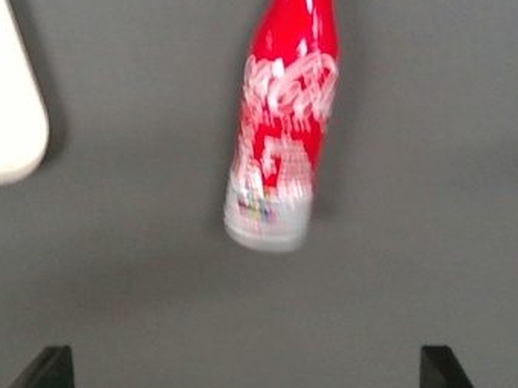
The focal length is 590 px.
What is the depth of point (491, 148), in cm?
37.3
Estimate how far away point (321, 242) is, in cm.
39.4
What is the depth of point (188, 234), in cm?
39.3
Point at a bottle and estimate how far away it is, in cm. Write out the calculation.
Position in the image: (292, 61)
Edge pixels: (245, 75), (336, 88)
Apparent size = sqrt((336 - 245)^2 + (88 - 75)^2) = 92 px
Real size: about 5.2 cm
Distance from the camera = focal length * real size / apparent size = 590 * 5.2 / 92 = 33.3 cm
